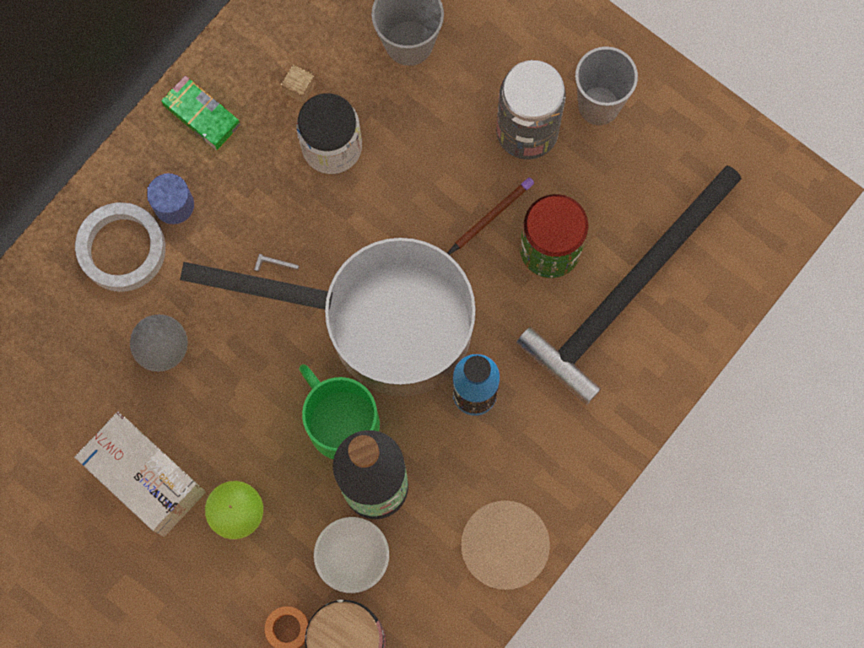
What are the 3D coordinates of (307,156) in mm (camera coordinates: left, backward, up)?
(148, -2012, 200)

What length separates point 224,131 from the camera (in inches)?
80.18

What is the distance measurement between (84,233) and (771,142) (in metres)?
0.835

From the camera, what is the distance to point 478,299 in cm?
201.3

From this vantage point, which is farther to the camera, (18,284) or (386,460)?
(18,284)

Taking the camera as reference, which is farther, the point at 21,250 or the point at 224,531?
the point at 21,250

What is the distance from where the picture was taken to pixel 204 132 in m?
2.036

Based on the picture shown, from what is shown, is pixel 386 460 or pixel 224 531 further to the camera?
pixel 224 531

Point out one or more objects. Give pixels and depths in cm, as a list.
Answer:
- box [140, 474]: 189.2 cm
- cup [407, 28]: 208.4 cm

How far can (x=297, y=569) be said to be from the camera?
194.6 centimetres

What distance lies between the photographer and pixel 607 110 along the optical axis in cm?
198.1

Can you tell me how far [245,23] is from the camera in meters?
2.091

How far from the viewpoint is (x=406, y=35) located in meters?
2.082

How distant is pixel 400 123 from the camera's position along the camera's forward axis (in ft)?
6.763

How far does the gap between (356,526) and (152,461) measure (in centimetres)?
24.5

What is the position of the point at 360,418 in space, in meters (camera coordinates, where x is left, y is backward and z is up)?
(0.084, -1.980, -0.111)

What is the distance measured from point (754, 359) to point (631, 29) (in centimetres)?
77.8

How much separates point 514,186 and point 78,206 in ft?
1.730
